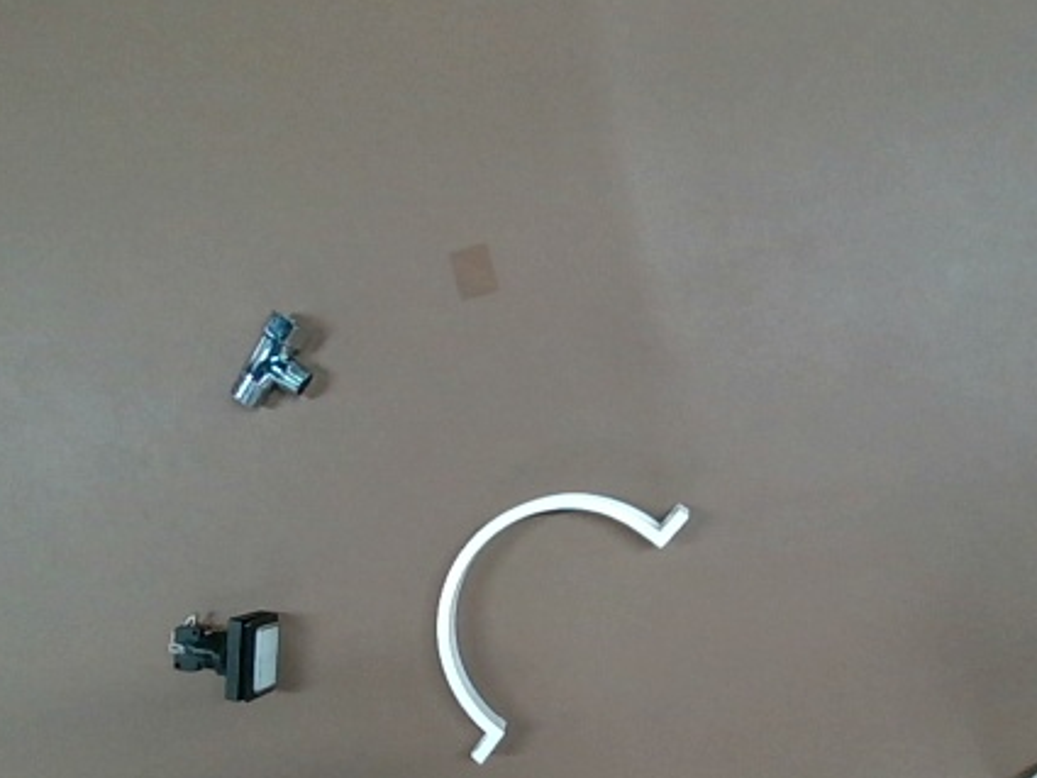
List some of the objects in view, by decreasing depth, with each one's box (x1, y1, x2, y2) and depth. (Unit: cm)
1. black connector part: [168, 610, 281, 702], 55.9 cm
2. metal tee fitting: [232, 312, 312, 407], 55.8 cm
3. white curved plastic part: [437, 493, 691, 763], 55.5 cm

